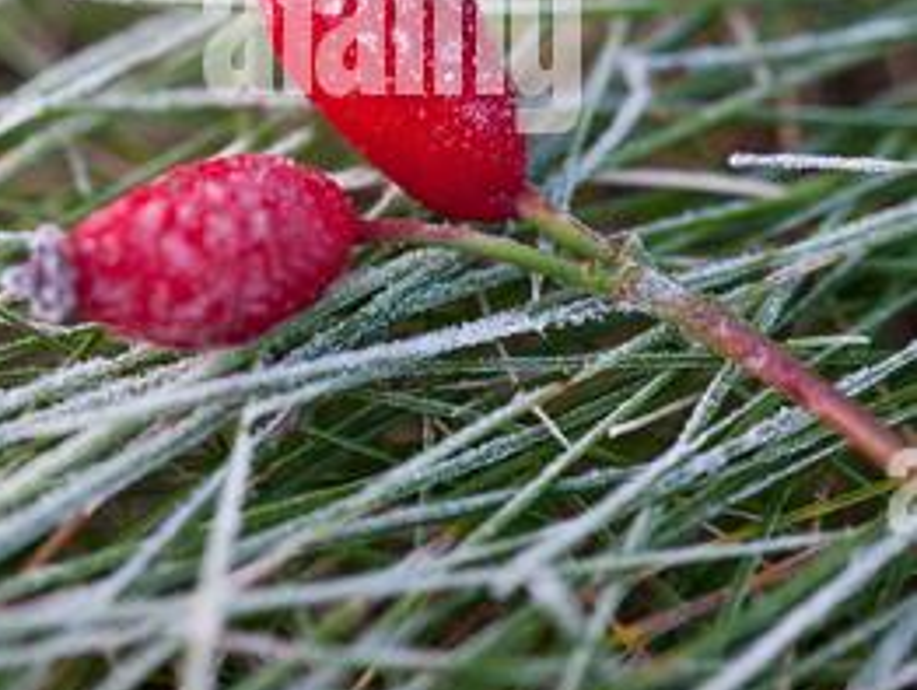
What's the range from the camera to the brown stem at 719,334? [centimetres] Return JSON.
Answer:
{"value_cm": 14.8}
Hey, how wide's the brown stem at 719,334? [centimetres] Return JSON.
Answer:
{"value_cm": 0.2}
